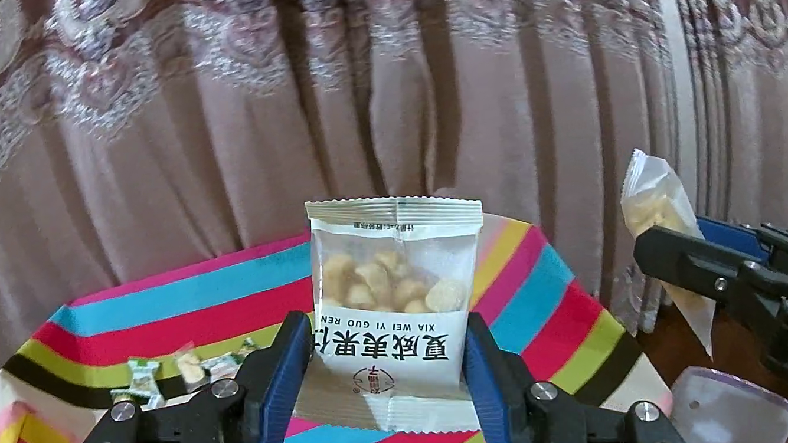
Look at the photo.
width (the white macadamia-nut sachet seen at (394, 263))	5.0 cm.
